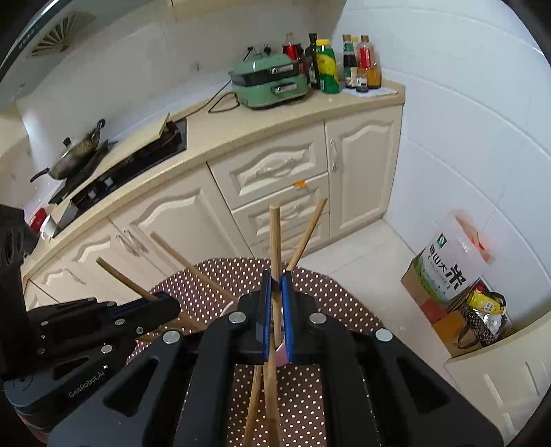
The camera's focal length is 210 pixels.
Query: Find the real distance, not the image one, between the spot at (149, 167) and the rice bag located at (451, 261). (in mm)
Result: about 1091 mm
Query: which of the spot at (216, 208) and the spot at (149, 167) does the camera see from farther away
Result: the spot at (216, 208)
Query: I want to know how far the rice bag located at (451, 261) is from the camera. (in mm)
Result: about 557 mm
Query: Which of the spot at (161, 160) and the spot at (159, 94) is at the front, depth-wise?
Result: the spot at (161, 160)
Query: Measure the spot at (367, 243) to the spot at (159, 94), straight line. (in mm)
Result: about 1386 mm
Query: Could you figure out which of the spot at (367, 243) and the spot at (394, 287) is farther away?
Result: the spot at (367, 243)
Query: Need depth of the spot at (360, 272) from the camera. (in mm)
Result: about 1037 mm
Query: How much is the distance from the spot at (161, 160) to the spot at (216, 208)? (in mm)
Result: about 257 mm
